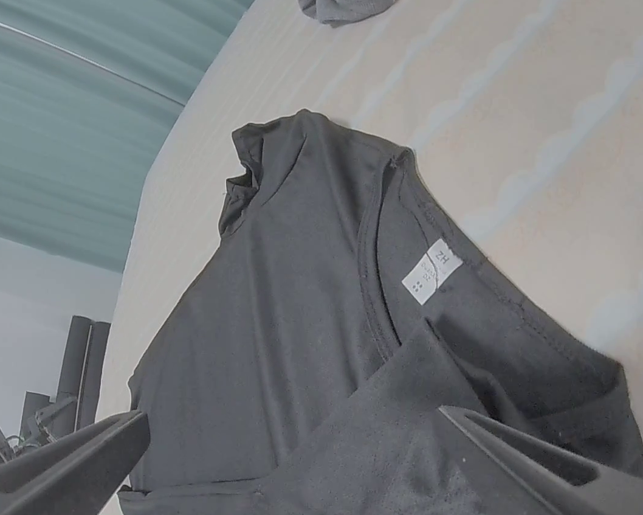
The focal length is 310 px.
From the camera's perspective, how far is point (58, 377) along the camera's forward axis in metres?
1.697

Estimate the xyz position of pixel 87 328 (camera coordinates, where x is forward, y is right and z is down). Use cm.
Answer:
(196.5, -175.4, 54.4)

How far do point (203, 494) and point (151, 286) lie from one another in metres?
0.489

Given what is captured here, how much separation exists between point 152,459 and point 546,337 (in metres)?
0.483

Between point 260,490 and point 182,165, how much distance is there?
2.625 ft

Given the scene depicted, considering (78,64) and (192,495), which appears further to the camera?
(78,64)

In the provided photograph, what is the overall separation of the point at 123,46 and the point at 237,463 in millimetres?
1738

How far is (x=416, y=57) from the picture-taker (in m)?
0.231

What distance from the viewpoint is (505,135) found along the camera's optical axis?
0.530 ft

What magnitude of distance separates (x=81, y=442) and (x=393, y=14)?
1.263 feet

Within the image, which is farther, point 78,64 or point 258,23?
point 78,64

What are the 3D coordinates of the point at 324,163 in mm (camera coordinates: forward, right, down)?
(256, 3, -77)

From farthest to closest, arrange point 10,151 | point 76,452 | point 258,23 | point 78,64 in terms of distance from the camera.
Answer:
point 10,151 > point 78,64 > point 258,23 > point 76,452

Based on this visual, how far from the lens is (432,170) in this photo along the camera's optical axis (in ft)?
0.633

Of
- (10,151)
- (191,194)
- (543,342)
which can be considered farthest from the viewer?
(10,151)

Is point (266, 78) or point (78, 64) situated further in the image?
point (78, 64)

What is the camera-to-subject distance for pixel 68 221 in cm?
189.3

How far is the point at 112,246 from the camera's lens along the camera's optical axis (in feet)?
7.338

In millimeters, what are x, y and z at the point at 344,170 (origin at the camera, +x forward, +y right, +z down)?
(240, 18, -67)

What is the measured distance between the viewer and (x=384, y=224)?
20.6cm

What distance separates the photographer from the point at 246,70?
611 millimetres

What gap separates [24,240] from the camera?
1.852 meters

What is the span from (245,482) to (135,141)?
1.895 m
